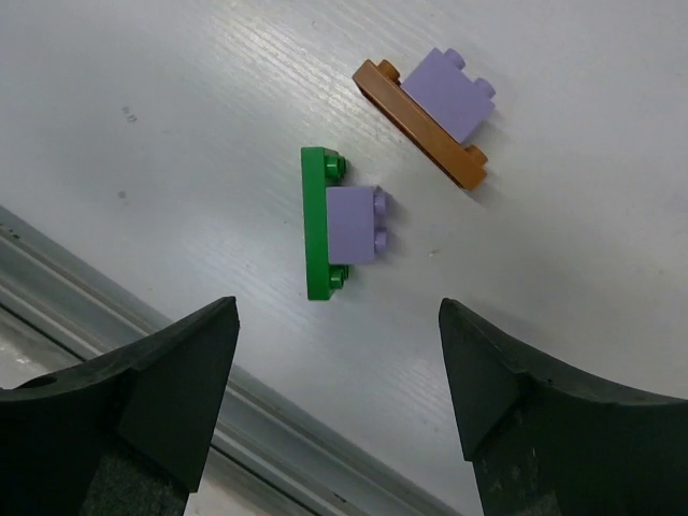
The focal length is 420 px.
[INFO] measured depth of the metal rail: 23.3 centimetres
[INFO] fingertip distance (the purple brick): 9.0 centimetres
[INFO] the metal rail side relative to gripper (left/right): Left
